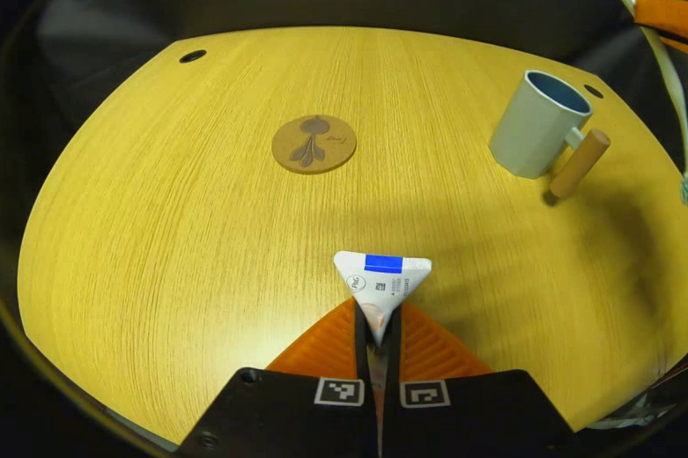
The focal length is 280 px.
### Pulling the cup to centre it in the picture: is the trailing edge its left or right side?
Right

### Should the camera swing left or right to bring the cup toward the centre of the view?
Right

